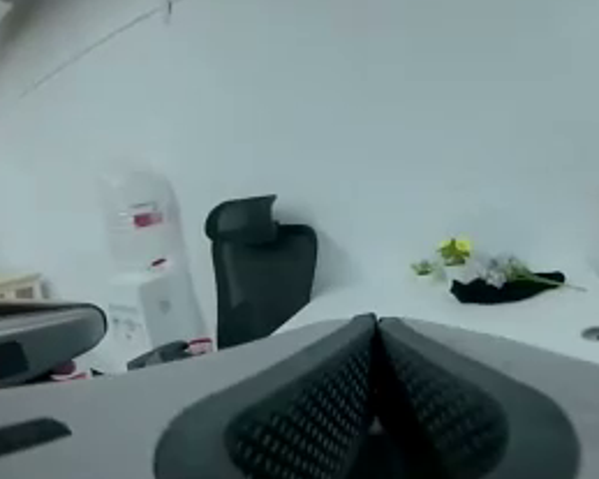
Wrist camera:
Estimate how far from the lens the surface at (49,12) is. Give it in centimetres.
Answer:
Around 247.9 cm
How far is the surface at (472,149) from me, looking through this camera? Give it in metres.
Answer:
Around 1.087 m
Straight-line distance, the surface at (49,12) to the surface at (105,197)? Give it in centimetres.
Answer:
Around 230.7 cm
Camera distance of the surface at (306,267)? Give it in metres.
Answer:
Around 1.323 m
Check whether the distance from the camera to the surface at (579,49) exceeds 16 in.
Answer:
Yes
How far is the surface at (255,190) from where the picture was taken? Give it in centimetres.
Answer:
Around 155.5 cm
